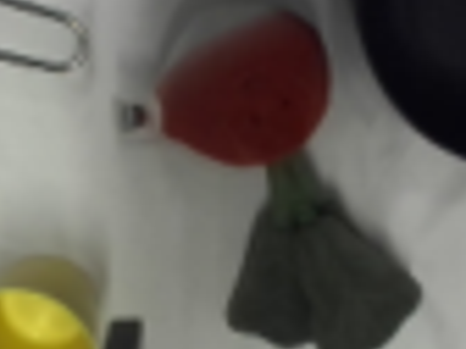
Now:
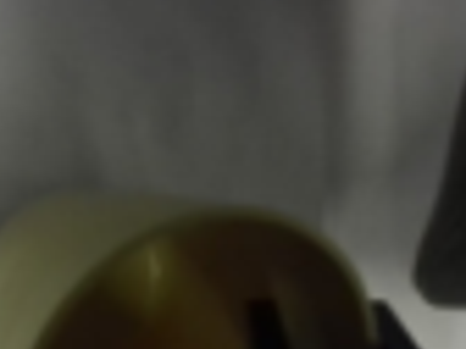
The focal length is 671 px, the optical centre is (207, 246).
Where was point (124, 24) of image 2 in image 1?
[86, 176]
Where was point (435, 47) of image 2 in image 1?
[238, 202]
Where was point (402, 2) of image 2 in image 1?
[221, 180]
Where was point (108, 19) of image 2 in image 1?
[78, 173]
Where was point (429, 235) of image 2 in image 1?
[232, 294]
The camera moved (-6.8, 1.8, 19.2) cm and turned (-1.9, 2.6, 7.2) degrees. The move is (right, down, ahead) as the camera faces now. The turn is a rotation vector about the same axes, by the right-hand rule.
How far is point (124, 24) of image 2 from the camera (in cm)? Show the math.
Same point in image 1: (86, 176)
Lens distortion: small
Corrected for the turn = (86, 176) rotated by (1.9, -2.6, -7.2) degrees = (44, 171)
Shift in y = 171 - 24 = 147 px
Pixels from centre = 171 - 246 = -75 px
Depth = (focal length * move down - pixels from centre * move ahead) / shift = (671 * 1.8 - (-75) * 19.2) / 147 = (1207.8 - (-1440)) / 147 = 2647.8 / 147 = 18.0 cm
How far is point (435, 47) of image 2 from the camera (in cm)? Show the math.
Same point in image 1: (238, 202)
Lens distortion: small
Corrected for the turn = (238, 202) rotated by (1.9, -2.6, -7.2) degrees = (200, 178)
Shift in x = 200 - 435 = -235 px
Pixels from centre = 200 - 207 = -7 px
Depth = (focal length * move right - pixels from centre * move ahead) / shift = (671 * (-6.8) - (-7) * 19.2) / (-235) = (-4562.8 - (-134.4)) / (-235) = -4428.4 / (-235) = 18.8 cm
